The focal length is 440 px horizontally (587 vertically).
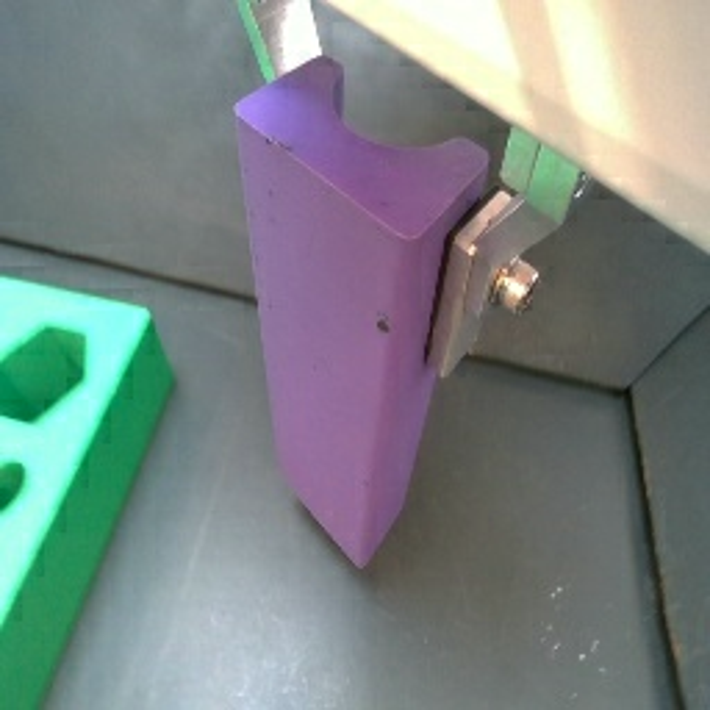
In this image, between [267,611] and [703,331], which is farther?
[703,331]

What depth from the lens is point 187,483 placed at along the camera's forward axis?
0.852 feet

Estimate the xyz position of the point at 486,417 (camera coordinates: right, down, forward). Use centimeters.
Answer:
(9.2, 2.9, 28.5)

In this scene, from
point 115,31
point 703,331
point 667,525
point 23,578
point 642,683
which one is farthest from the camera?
point 115,31

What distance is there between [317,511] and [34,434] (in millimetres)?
146

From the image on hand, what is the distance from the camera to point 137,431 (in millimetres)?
257

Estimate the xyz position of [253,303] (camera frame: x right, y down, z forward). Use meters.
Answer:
(-0.070, -0.031, 0.330)

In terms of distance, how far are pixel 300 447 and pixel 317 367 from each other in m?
0.054

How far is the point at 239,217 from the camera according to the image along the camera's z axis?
0.316 metres

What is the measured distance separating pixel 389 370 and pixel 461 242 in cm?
3.4

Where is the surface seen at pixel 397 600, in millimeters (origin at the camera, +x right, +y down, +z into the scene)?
(27, 97, 230)

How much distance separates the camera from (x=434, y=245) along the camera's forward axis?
0.341 feet

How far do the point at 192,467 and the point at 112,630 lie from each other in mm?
75

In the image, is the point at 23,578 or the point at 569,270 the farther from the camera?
the point at 569,270

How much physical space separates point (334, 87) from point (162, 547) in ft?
0.674

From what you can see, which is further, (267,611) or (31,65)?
(31,65)

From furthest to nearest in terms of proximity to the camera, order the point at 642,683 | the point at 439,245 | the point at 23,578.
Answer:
the point at 642,683
the point at 23,578
the point at 439,245

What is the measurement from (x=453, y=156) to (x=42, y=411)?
27.8 centimetres

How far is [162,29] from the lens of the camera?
308mm

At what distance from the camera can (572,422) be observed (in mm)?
284

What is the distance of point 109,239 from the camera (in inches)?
13.27

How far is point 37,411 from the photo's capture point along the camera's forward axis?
0.876ft

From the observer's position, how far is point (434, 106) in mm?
285
